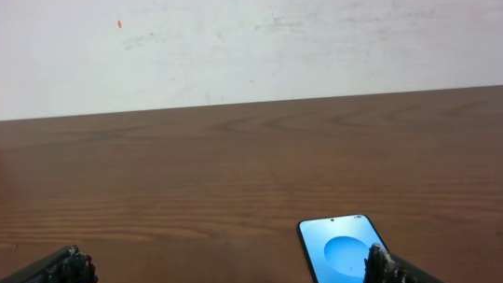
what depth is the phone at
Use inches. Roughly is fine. 11 inches
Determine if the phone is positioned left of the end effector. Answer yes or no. no
